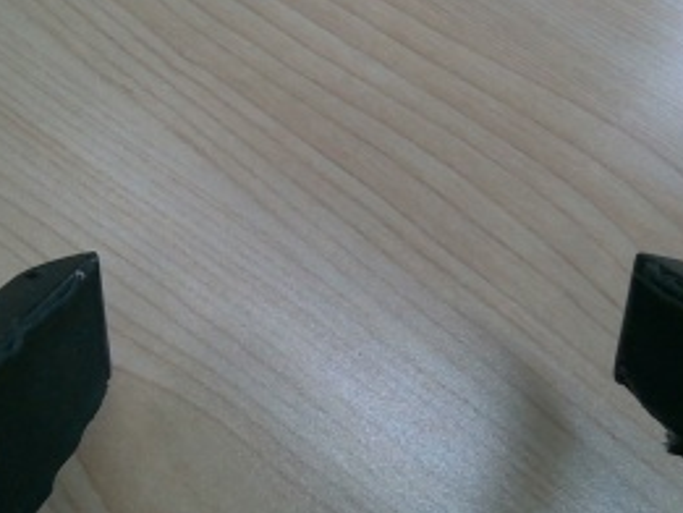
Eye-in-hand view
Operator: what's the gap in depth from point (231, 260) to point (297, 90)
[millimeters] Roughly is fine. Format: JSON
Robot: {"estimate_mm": 25}
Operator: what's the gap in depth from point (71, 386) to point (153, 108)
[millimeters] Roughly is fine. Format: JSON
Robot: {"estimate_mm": 65}
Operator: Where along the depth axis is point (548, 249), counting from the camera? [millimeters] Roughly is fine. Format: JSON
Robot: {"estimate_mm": 133}
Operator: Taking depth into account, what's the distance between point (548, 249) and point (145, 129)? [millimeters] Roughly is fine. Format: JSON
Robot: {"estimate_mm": 101}
